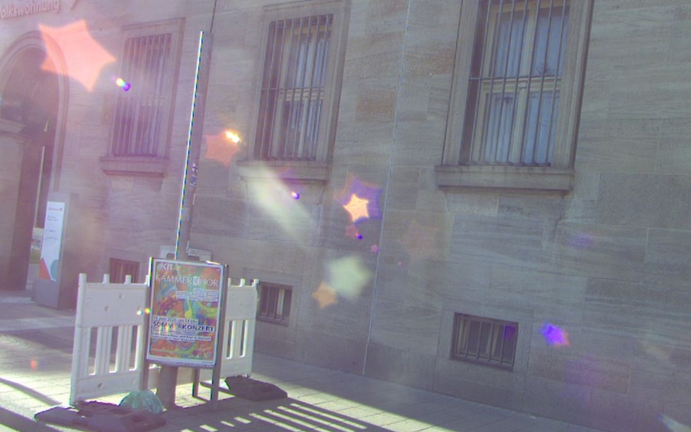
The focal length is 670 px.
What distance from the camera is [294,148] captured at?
9988 mm

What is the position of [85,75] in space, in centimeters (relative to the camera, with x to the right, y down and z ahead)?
(-460, -238, 1290)

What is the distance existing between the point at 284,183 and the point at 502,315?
12.2 ft

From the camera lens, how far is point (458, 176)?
7705 mm

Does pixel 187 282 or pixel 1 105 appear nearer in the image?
pixel 187 282

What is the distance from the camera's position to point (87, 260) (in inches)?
479

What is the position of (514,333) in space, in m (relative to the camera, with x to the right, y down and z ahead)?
(1.92, 1.27, 7.34)

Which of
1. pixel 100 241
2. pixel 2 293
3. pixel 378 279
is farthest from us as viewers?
pixel 2 293

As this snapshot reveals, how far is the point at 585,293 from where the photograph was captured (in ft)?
22.0

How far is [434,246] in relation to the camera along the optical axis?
7.91 metres

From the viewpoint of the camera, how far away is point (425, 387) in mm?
7675

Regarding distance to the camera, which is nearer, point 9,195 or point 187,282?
point 187,282

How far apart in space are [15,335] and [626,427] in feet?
26.0

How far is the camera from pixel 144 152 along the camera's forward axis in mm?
11989

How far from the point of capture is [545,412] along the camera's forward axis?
6.74 meters

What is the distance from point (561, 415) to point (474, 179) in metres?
2.70

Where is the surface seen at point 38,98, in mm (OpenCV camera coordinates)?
(-6590, -2389, 15680)

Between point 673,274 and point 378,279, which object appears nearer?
point 673,274

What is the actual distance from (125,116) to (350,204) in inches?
206

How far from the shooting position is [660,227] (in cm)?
633

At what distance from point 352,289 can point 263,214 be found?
190cm

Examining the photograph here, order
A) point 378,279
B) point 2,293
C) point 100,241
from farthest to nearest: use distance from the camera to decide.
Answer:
point 2,293
point 100,241
point 378,279

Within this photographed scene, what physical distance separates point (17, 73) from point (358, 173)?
9.37 m
